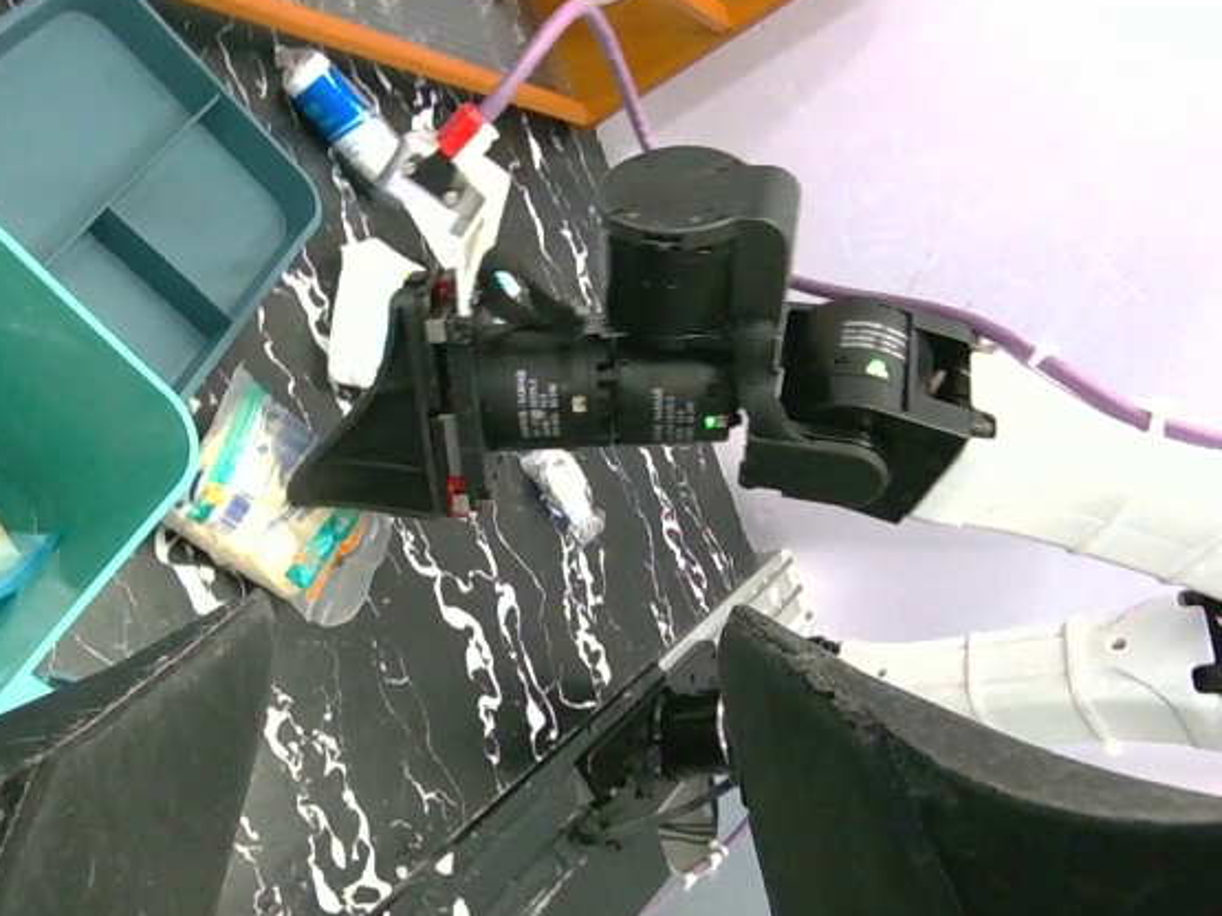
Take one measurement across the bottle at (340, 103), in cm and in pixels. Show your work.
Real size ≈ 3.2 cm
Opposite edges: (315, 126), (356, 89)
Apparent size = sqrt((356 - 315)^2 + (126 - 89)^2) = 55 px
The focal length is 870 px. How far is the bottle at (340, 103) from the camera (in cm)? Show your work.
Distance from the camera = focal length * real size / apparent size = 870 * 3.2 / 55 = 50.6 cm
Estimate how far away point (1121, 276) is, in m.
0.611
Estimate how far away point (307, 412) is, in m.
0.468
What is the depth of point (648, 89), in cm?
68.6
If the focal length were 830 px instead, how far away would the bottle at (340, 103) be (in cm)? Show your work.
Distance from the camera = focal length * real size / apparent size = 830 * 3.2 / 55 = 48.3 cm
